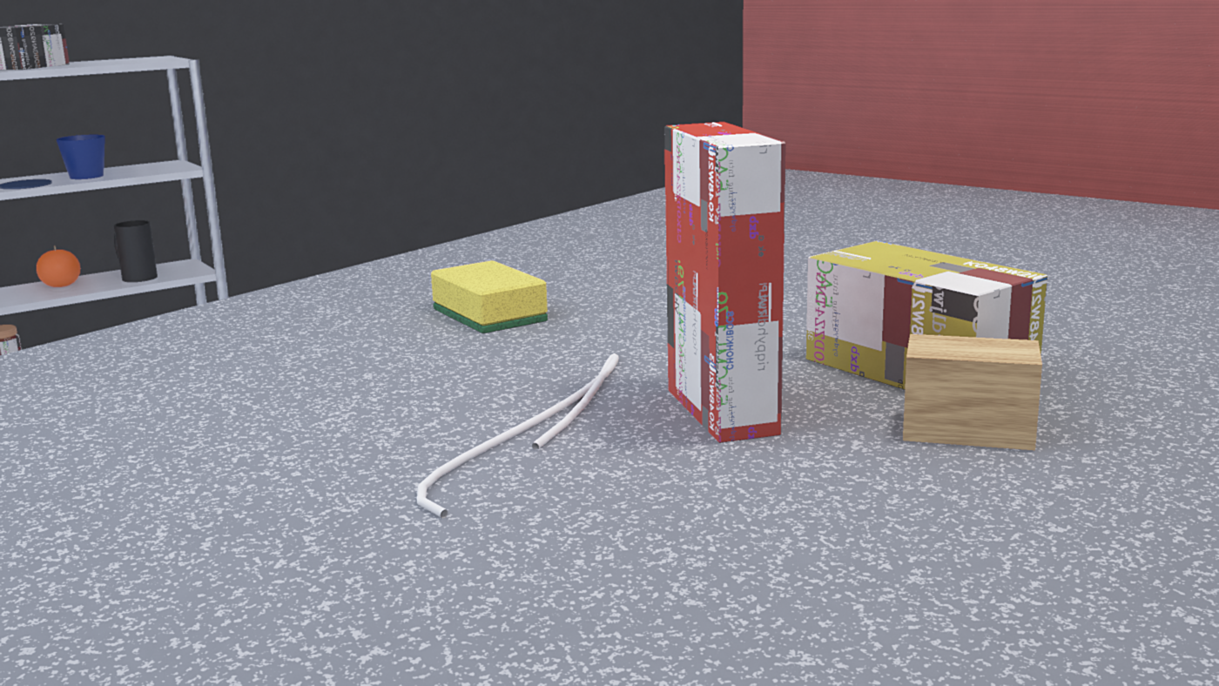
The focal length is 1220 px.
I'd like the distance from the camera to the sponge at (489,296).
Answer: Around 91.7 centimetres.
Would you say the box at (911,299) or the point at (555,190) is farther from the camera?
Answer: The point at (555,190).
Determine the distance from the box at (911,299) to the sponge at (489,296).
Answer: Around 31.9 centimetres.
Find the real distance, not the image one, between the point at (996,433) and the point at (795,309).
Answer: Around 30.1 centimetres.
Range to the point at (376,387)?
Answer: Around 81.1 centimetres.
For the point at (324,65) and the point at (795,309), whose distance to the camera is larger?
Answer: The point at (324,65).
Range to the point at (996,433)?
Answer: Around 68.1 centimetres.
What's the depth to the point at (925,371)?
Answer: Around 68.2 centimetres.
